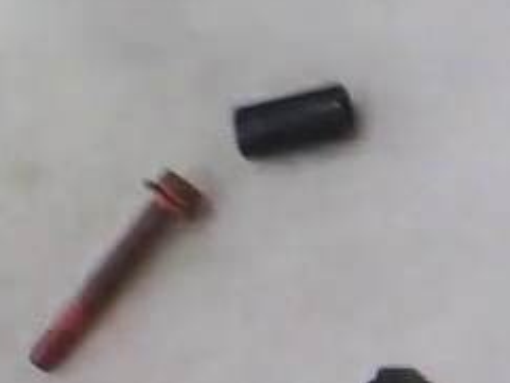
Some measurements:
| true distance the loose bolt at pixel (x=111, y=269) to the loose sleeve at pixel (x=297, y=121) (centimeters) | 8 |
